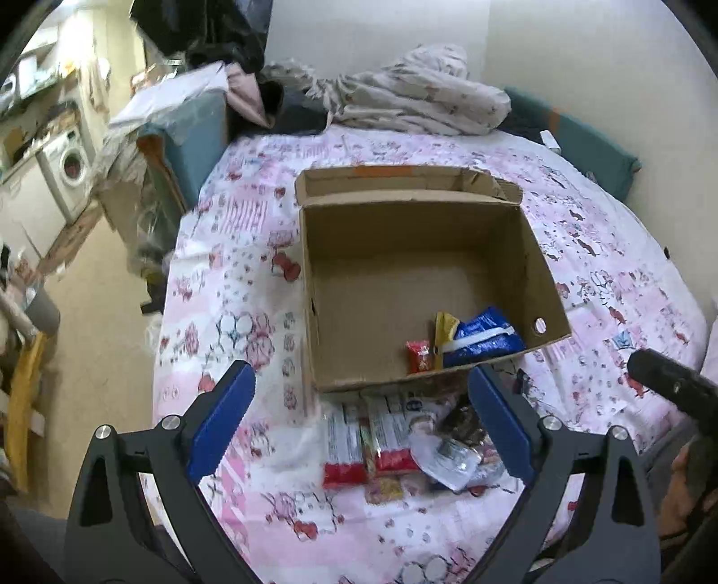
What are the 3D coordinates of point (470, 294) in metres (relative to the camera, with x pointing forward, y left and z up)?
(0.365, -0.152, -0.008)

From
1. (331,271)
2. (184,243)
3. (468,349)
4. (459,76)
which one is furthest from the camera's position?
(459,76)

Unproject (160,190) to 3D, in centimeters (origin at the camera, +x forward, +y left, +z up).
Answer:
(41.6, 39.5, 19.3)

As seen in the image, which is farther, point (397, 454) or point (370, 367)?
point (370, 367)

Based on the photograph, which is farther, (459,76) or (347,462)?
(459,76)

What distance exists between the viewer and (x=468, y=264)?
38.7cm

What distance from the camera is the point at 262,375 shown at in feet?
0.970

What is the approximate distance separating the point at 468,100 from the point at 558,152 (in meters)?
0.530

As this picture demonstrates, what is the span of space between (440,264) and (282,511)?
1.202ft

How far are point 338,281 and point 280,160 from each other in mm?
455

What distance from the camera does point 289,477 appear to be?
0.736ft

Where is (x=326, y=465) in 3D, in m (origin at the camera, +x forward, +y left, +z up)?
(0.227, 0.033, -0.172)

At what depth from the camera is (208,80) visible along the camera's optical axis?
1.977 feet

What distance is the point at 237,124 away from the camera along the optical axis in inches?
31.47

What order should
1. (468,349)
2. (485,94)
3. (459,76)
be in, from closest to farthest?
(468,349), (485,94), (459,76)

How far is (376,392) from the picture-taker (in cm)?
28.9

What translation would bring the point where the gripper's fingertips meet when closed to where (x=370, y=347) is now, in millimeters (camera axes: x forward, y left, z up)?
(191, -12, -36)

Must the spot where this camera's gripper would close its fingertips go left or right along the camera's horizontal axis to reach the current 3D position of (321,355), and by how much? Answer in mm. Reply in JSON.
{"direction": "left", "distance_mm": 45}

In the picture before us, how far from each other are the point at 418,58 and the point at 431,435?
1.391m

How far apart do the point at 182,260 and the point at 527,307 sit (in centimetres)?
55.2

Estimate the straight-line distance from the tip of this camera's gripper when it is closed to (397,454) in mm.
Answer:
158

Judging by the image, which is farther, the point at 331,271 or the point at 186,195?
the point at 186,195

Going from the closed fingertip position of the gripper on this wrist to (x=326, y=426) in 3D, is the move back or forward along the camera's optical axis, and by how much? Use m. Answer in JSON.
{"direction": "forward", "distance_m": 0.135}

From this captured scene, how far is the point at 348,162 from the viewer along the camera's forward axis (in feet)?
2.194

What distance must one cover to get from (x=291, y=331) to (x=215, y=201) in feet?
1.123

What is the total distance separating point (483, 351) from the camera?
285mm

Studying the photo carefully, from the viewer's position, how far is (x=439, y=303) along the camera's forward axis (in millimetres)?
355
